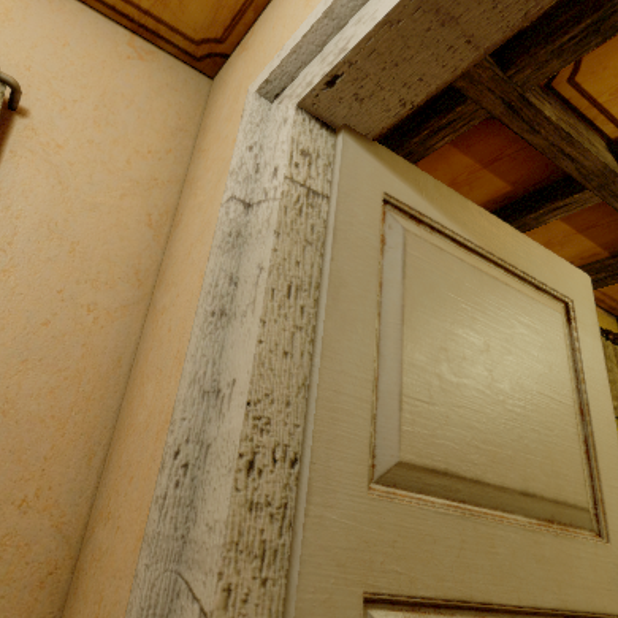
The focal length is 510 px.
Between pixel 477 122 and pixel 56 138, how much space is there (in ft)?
5.39

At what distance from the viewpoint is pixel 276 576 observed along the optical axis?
865 mm

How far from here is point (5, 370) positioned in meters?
1.42

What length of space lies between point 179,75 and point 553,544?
2053 millimetres

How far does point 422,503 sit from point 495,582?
0.78 feet

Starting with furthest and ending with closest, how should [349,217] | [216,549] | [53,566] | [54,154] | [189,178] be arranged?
1. [189,178]
2. [54,154]
3. [53,566]
4. [349,217]
5. [216,549]

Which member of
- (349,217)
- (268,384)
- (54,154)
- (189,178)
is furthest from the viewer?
(189,178)

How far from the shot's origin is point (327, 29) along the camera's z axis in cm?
112

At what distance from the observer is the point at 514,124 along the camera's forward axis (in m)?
2.06

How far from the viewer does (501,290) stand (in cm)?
144

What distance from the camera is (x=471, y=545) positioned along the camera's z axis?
43.4 inches

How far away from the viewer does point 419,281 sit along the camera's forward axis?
1.23 meters

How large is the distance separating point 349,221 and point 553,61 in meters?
1.23

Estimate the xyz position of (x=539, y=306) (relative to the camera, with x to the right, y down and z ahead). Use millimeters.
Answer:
(683, -15, 1537)

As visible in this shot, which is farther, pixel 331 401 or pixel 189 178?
pixel 189 178

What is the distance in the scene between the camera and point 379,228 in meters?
1.20

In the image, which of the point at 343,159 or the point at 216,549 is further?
the point at 343,159

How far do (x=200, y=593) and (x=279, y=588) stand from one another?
13 centimetres

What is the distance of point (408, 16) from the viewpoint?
95 cm

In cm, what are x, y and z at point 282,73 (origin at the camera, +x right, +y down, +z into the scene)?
(-7, -61, 126)

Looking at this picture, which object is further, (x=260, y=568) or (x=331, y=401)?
(x=331, y=401)

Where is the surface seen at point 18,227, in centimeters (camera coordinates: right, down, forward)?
(-90, -26, 153)

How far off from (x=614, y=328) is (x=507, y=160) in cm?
202
